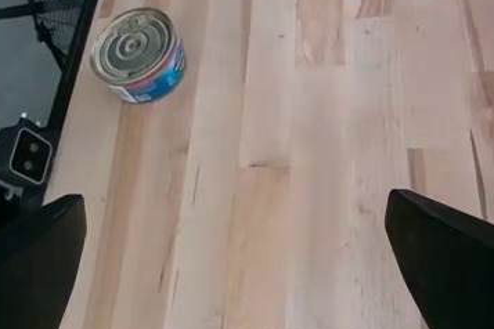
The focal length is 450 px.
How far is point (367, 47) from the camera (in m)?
0.387
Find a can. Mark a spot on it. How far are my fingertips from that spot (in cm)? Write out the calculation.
Where the fingertips would meet: at (247, 217), depth ≈ 10.9 cm
Can: at (137, 53), depth ≈ 41.4 cm
Ahead = object depth - fingertip depth = 41.4 - 10.9 = 30.5 cm
Right of the fingertips ≈ -7.1 cm
Down from the fingertips ≈ -9.8 cm
Distance = √(ahead² + right² + down²) = √(30.5² + (-7.1)² + (-9.8)²) = 32.8 cm
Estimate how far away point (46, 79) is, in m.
1.697
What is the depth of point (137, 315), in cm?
34.9
